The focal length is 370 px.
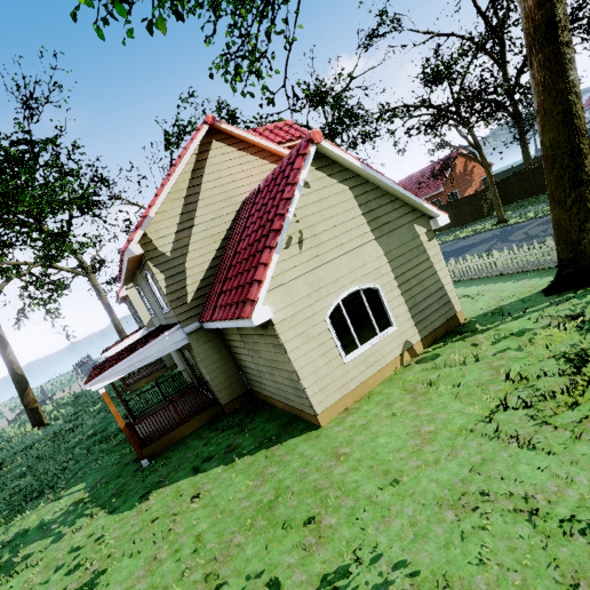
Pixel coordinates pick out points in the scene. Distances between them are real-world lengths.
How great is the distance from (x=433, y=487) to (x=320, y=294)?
504 centimetres

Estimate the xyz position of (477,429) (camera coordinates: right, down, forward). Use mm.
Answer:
(3280, 2417, 6230)

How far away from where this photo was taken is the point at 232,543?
6.42m

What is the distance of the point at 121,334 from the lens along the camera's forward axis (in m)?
49.9

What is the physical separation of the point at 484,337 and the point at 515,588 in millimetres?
6798

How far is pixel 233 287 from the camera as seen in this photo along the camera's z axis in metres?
9.99

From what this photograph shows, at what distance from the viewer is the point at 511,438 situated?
223 inches

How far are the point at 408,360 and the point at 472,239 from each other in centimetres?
1878

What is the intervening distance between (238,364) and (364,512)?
818cm

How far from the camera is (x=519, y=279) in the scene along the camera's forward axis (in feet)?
42.2

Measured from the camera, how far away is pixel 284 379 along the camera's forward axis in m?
9.62

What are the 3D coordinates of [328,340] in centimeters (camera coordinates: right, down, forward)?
(87, 116, 916)

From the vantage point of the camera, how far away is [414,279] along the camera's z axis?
10.6 m

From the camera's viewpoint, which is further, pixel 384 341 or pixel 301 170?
pixel 384 341

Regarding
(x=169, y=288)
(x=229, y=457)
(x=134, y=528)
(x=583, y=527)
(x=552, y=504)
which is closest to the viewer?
(x=583, y=527)

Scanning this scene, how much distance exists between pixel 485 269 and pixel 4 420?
44.8m

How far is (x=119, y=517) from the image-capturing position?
9.30 meters

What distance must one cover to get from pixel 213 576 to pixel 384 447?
3.65 m

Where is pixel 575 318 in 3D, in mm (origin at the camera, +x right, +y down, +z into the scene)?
(6966, 584, 8547)

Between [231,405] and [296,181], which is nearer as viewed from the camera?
[296,181]

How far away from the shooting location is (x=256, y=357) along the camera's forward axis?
10869mm

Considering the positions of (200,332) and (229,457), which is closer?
(229,457)

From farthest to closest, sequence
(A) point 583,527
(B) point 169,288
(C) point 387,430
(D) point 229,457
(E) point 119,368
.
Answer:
(B) point 169,288 > (E) point 119,368 > (D) point 229,457 > (C) point 387,430 > (A) point 583,527
